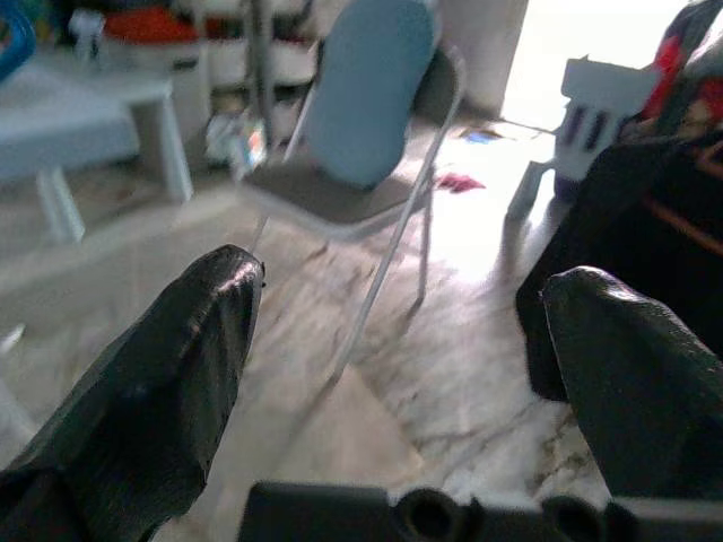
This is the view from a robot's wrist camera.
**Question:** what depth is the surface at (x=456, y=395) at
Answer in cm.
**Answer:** 103.7 cm

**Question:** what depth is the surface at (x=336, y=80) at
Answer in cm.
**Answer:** 103.3 cm

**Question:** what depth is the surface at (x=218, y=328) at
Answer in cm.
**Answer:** 7.6 cm

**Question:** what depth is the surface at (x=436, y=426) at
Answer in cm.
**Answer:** 97.0 cm

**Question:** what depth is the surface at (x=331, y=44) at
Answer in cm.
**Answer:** 104.1 cm

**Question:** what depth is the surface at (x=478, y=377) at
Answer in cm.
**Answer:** 108.3 cm

